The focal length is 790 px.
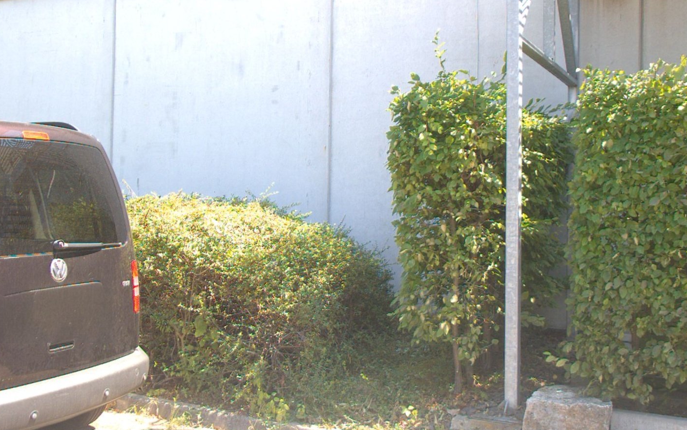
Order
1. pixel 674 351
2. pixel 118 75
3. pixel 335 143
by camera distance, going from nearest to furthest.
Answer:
pixel 674 351
pixel 335 143
pixel 118 75

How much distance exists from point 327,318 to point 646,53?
3.45 metres

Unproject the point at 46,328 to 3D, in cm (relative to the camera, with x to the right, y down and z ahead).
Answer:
(-151, 55, 397)

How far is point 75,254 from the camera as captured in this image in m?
4.10

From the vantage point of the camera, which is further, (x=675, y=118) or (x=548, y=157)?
(x=548, y=157)

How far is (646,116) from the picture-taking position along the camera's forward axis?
172 inches

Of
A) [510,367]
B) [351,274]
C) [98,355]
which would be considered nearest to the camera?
[98,355]

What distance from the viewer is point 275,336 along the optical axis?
535 centimetres

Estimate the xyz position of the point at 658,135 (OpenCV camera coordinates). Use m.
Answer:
(1.71, -0.41, 4.36)

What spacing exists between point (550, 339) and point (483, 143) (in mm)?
2434

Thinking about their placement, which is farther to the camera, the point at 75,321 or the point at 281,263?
the point at 281,263

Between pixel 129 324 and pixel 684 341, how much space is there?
3422 mm

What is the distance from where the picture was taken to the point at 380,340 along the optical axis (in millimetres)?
6107

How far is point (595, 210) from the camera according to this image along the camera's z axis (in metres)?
4.51

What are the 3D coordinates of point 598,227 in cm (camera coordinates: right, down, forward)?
(142, 7, 448)

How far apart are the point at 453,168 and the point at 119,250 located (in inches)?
81.6

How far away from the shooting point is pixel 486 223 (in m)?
5.31

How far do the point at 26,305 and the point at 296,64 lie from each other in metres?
4.63

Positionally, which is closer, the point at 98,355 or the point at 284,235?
the point at 98,355

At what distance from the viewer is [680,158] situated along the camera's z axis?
4.32m

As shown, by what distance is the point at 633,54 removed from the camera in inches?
261

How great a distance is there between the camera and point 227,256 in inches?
213

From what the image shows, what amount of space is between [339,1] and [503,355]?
12.0 ft
